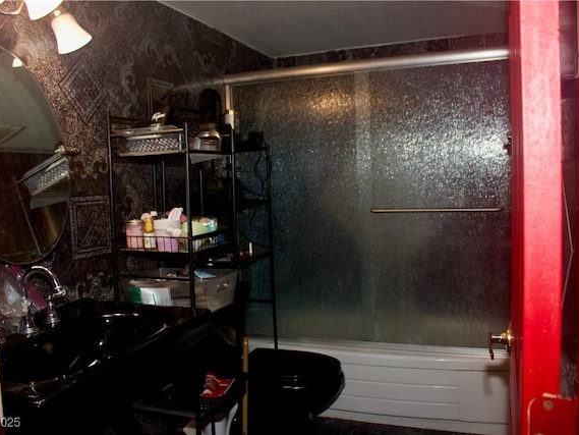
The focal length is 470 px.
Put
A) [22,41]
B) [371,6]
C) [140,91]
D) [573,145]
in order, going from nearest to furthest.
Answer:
[573,145], [22,41], [140,91], [371,6]

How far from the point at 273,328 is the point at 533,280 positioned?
2280 mm

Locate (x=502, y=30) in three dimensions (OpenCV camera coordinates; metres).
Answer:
(1.25, -1.10, 2.75)

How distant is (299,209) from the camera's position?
2.64m

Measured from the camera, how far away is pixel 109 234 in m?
1.81

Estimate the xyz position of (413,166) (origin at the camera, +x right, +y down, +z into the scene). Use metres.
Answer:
(0.65, -0.26, 2.42)

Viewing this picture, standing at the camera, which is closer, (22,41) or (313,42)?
(22,41)

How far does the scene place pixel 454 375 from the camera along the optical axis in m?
2.31

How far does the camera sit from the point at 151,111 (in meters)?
2.05

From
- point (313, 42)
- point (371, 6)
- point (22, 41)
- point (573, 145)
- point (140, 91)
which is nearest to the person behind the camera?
point (573, 145)

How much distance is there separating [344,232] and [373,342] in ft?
2.07

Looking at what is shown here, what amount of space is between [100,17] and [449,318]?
2.15 metres

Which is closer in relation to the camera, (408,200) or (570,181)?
(570,181)

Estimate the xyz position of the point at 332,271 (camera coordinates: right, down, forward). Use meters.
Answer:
(0.24, 0.30, 2.63)

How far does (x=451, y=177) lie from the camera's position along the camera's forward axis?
2376 millimetres

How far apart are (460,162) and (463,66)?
47 cm

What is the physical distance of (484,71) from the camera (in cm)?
230

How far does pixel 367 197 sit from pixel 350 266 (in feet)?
1.30

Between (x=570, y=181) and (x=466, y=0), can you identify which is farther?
(x=466, y=0)

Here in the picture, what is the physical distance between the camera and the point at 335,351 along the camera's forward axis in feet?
8.25

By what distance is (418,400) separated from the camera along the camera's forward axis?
93.5 inches

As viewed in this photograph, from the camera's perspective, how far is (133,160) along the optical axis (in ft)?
6.40

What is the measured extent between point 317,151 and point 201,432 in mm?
1511
